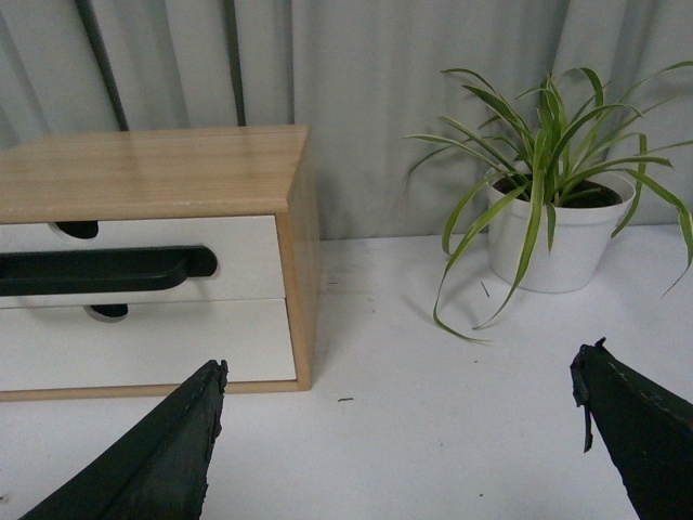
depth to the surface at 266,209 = 32.9 centimeters.
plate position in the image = Plate not found.
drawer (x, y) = 244,255
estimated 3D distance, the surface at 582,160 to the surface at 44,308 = 62.3 centimeters.
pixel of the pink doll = Not in frame.
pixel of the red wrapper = Not in the image.
